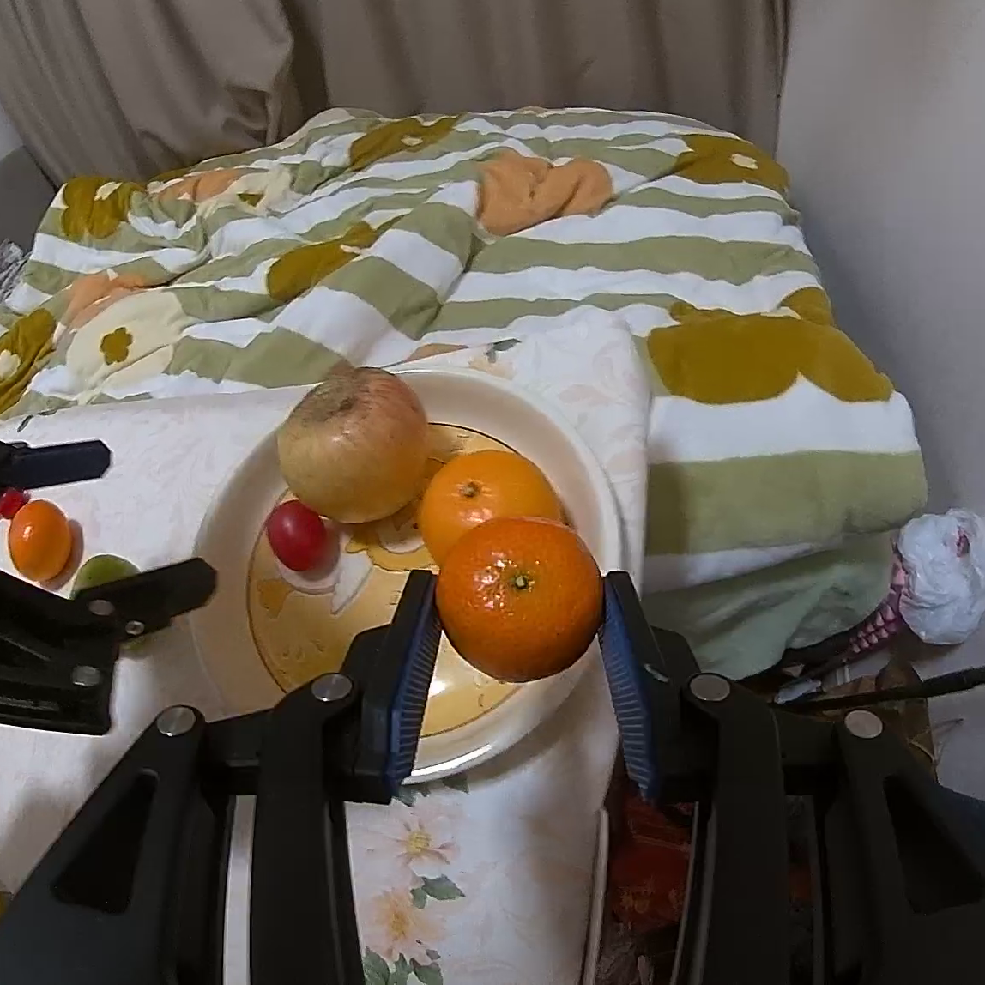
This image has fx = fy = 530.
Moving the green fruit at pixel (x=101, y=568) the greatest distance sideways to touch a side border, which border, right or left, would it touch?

right

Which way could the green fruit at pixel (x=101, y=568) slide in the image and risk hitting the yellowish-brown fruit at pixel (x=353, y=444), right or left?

right

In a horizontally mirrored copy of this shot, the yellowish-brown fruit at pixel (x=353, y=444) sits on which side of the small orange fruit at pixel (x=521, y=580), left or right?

right

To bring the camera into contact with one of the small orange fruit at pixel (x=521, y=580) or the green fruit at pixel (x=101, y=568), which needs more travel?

the green fruit

